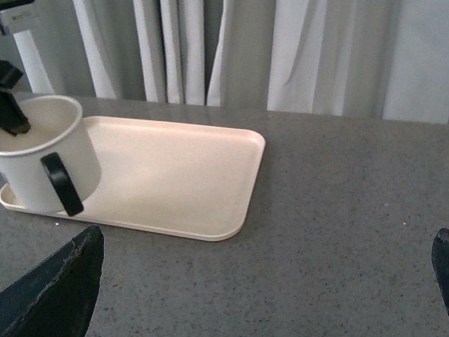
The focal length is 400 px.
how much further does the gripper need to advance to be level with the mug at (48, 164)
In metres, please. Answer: roughly 0.226 metres
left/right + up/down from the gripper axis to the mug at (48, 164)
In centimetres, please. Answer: left 17.8 centimetres, then down 12.1 centimetres
